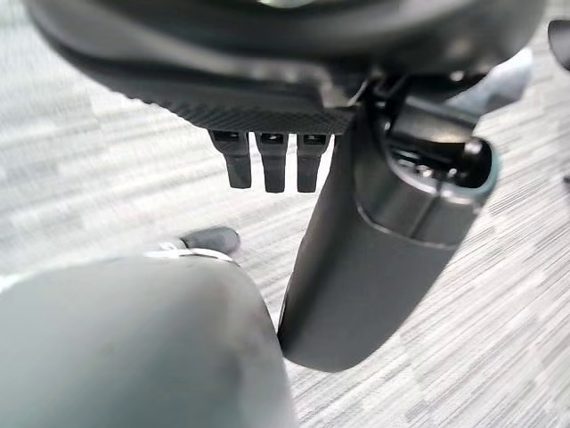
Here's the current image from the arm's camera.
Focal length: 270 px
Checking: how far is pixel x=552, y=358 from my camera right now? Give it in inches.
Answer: 35.2 in
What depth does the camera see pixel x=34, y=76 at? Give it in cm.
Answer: 49.7 cm
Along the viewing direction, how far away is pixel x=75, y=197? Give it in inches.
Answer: 20.4 in
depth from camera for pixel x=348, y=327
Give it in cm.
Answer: 7.7 cm
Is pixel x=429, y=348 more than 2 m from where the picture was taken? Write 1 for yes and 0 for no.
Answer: 0
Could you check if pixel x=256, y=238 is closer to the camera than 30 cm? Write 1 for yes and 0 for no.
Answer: 0
